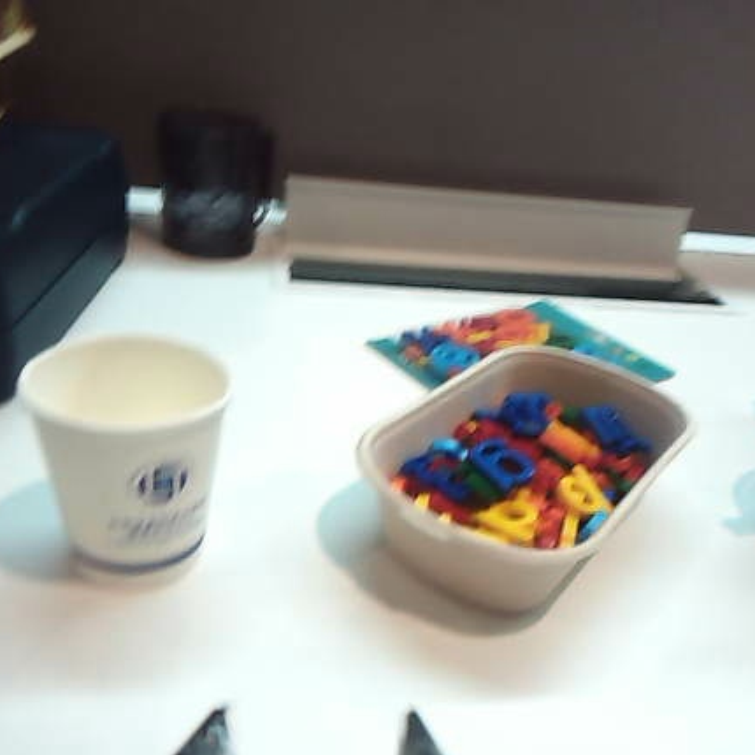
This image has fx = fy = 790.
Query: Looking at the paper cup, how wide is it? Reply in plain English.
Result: It's about 60 millimeters across.
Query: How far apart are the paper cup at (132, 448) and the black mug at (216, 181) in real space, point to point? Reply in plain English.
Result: Roughly 383 millimeters in a straight line.
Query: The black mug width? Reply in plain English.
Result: Approximately 93 millimeters.
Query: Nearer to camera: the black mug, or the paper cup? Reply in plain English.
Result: That would be the paper cup.
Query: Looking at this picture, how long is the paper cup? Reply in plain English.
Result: About 95 millimeters.
